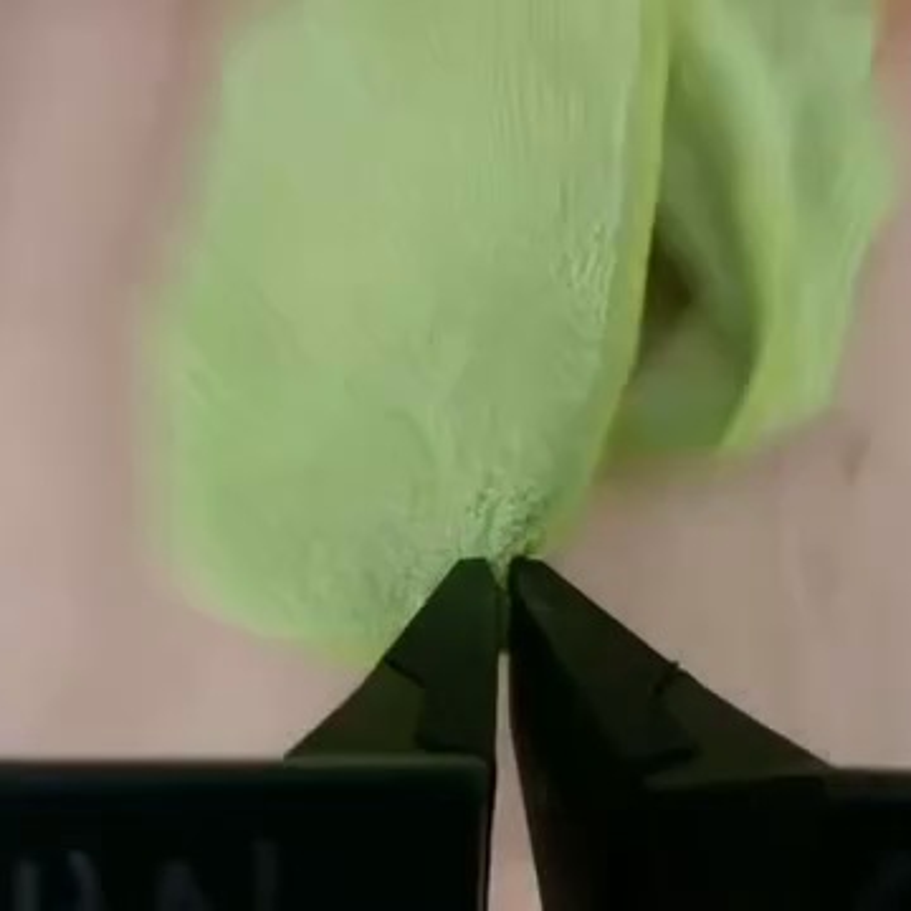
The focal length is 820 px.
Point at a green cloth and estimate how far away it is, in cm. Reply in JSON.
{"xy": [461, 150], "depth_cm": 15.7}
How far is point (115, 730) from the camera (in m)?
0.169
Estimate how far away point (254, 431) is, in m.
0.165
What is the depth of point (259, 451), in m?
0.165
